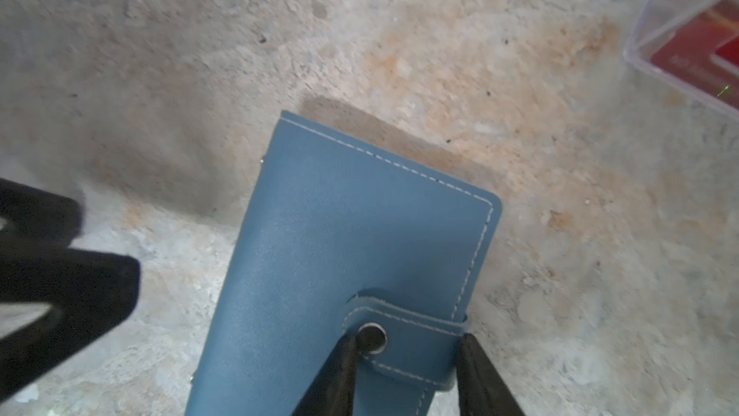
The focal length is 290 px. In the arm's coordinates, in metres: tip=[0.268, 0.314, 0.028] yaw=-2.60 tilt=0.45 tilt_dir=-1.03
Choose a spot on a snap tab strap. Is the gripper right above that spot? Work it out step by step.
Snap tab strap: pixel (406, 328)
Where the gripper would land: (398, 353)
Error right in the image ≈ 0.003 m
Error up in the image ≈ 0.009 m
Image right, in the arm's axes = (cos(yaw), sin(yaw)) = (cos(-2.60), sin(-2.60)) = (-0.857, -0.516)
Image up, in the arm's axes = (-sin(yaw), cos(yaw)) = (0.516, -0.857)
Move = error right × image right + error up × image up = 0.003 × (-0.857, -0.516) + 0.009 × (0.516, -0.857) = (0.002, -0.009) m
New position = tip + move = (0.268, 0.314) + (0.002, -0.009) = (0.270, 0.305) m
Length of the move = √(0.002² + (-0.009)²) = 0.009 m
Lined up (within 0.02 m)? 0.009 < 0.02, so yes
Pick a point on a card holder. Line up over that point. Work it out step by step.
Card holder: pixel (361, 229)
Where the gripper would land: (398, 353)
Error right in the image ≈ -0.011 m
Error up in the image ≈ 0.037 m
Image right, in the arm's axes = (cos(yaw), sin(yaw)) = (cos(-2.60), sin(-2.60)) = (-0.857, -0.516)
Image up, in the arm's axes = (-sin(yaw), cos(yaw)) = (0.516, -0.857)
Move = error right × image right + error up × image up = -0.011 × (-0.857, -0.516) + 0.037 × (0.516, -0.857) = (0.029, -0.026) m
New position = tip + move = (0.268, 0.314) + (0.029, -0.026) = (0.297, 0.288) m
Length of the move = √(0.029² + (-0.026)²) = 0.039 m
Lined up to begin with (within 0.02 m)? 0.039 ≥ 0.02, so no
